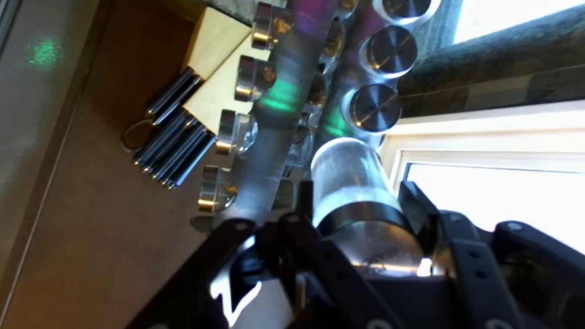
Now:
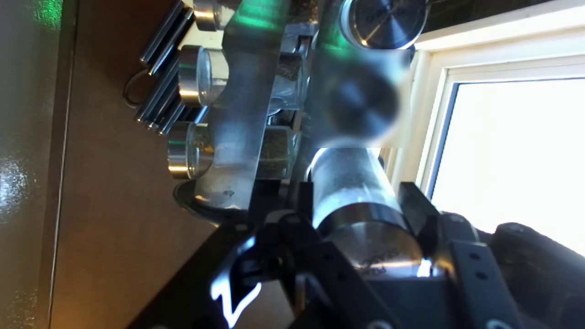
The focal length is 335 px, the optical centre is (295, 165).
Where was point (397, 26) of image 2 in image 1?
[381, 118]
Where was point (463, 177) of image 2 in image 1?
hidden
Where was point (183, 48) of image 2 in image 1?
[224, 111]
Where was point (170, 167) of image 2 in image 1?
[200, 201]
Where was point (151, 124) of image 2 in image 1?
[147, 167]
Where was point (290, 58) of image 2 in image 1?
[301, 128]
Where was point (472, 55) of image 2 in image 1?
[422, 142]
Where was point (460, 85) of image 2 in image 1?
[411, 164]
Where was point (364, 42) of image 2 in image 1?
[358, 123]
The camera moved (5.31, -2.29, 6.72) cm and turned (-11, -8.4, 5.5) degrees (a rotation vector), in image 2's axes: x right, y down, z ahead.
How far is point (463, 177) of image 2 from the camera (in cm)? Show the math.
Same point in image 1: hidden, so can't triangulate
Depth by eye: about 60.1 cm
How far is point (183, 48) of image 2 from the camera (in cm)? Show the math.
Same point in image 1: (224, 111)
Lens distortion: small
Corrected for the turn = (224, 111) rotated by (11, 8.4, -5.5) degrees = (264, 49)
Disparity in x = 264 - 183 = 81 px
Pixels from centre = 264 - 295 = -31 px
Depth = (focal length * move right - pixels from centre * move ahead) / disparity = (335 * 5.31 - (-31) * 6.72) / 81 = (1778.85 - (-208.32)) / 81 = 1987.17 / 81 = 24.5 cm
